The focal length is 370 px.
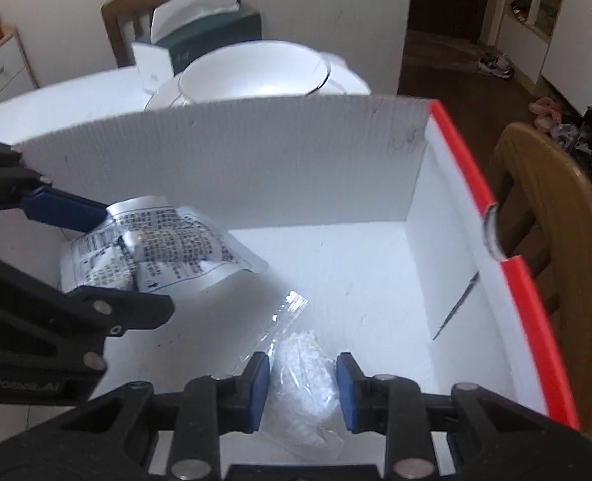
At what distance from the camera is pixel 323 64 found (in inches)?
10.81

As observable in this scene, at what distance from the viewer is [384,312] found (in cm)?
23.8

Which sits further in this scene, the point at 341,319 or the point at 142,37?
the point at 142,37

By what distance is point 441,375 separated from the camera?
0.201 meters

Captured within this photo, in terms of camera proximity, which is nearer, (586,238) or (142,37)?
(586,238)

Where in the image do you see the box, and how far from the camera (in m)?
(261, 154), 0.232 m

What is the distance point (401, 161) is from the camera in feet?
0.781

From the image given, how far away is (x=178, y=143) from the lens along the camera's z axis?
0.221 metres

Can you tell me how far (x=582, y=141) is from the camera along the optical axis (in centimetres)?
151.6

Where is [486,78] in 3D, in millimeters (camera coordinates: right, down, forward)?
(1232, -1086, 2099)

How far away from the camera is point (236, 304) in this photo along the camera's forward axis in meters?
0.240

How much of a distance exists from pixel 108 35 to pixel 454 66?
2.064 m

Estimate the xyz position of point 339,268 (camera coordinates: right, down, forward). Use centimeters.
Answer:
(3.0, 1.9, 26.0)

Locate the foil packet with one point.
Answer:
(180,250)

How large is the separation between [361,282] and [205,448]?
0.202m

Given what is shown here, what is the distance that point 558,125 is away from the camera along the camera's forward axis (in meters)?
1.663

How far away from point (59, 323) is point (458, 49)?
292.5cm

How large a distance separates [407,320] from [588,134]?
6.469ft

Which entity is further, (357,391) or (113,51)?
(113,51)
